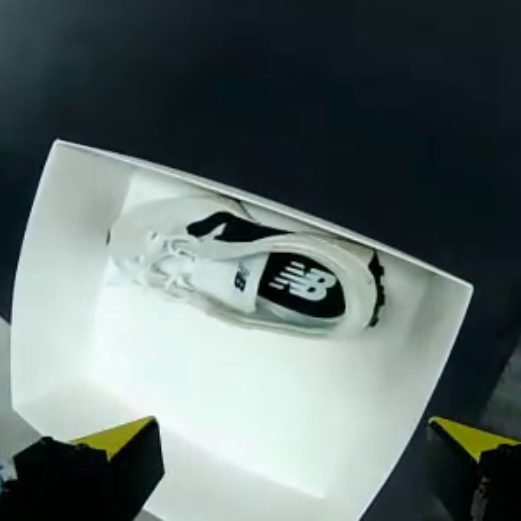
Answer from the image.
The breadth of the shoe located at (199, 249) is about 9 cm.
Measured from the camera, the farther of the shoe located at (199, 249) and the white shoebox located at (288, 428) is the white shoebox.
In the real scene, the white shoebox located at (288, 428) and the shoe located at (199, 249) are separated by 23 cm, point to point.
